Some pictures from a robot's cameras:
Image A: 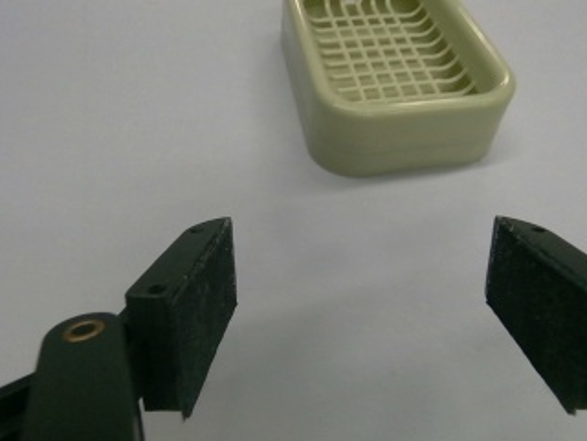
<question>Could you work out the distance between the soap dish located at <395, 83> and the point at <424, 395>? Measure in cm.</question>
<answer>13.3</answer>
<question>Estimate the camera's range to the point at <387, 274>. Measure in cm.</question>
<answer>14.4</answer>
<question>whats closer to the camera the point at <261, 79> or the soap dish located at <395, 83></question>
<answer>soap dish located at <395, 83></answer>
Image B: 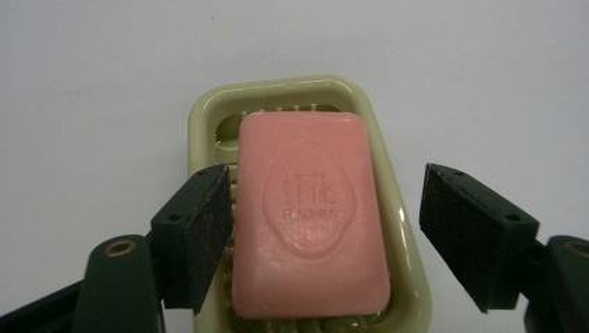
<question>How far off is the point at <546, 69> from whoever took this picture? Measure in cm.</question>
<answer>19.5</answer>
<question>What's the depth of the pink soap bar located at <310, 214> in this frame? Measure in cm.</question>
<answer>10.3</answer>
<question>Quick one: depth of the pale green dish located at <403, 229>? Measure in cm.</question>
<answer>11.7</answer>
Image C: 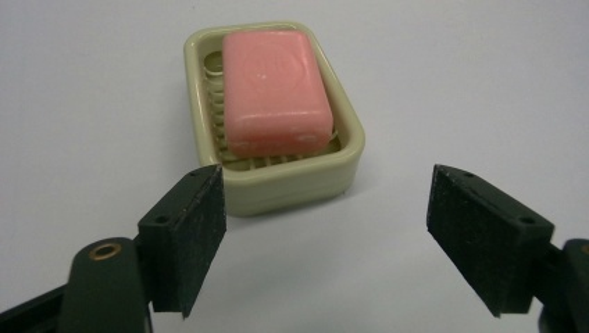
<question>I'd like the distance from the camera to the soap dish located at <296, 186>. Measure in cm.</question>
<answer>14.8</answer>
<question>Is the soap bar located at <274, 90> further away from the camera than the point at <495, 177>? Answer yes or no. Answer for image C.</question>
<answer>No.</answer>
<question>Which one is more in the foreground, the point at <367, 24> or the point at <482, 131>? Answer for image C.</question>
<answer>point at <482, 131></answer>
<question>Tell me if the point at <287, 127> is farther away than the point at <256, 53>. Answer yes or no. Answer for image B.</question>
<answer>No.</answer>
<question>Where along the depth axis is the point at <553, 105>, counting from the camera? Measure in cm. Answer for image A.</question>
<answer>20.2</answer>
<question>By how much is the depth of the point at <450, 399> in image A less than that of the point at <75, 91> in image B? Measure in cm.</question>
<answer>5.6</answer>
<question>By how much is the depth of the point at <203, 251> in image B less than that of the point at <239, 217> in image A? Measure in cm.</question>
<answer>8.6</answer>
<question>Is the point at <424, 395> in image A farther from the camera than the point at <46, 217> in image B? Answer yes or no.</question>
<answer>No.</answer>
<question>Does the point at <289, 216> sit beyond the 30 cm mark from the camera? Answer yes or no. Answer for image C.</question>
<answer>No.</answer>
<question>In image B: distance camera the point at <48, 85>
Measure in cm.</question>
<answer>17.7</answer>
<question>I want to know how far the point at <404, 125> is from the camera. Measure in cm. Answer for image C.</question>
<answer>20.4</answer>
